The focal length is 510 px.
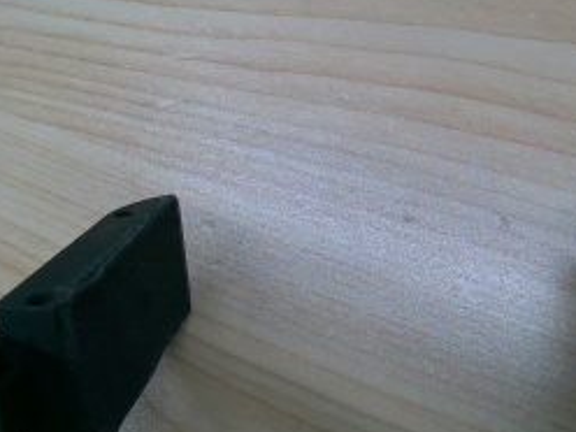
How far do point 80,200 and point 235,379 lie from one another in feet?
0.176

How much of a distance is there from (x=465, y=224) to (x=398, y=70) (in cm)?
4.4

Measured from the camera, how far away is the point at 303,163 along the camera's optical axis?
0.377 feet

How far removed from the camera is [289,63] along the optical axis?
0.421 feet

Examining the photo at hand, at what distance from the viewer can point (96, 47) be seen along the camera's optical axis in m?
0.137

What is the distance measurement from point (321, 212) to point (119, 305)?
0.160 feet

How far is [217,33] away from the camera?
5.32 inches

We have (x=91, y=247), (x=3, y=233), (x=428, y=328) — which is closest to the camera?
(x=91, y=247)

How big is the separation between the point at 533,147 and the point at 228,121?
0.072m

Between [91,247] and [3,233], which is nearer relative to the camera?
[91,247]

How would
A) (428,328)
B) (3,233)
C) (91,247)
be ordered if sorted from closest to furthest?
(91,247)
(428,328)
(3,233)

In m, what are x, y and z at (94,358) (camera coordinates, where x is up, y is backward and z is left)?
(-0.018, -0.068, 0.024)

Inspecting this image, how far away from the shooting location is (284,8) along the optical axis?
137 millimetres

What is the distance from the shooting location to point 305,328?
99mm

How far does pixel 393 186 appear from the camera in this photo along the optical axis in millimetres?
110

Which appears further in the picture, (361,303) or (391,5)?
(391,5)

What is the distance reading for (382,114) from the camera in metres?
0.119

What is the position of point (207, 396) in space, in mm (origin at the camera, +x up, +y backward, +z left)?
(-33, -96, 14)

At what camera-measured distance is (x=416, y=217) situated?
0.106 metres

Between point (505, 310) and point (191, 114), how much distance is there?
0.274ft

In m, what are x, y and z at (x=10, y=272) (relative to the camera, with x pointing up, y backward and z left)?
(-0.012, -0.112, 0.056)

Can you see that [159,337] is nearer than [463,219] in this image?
Yes

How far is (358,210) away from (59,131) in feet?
0.242
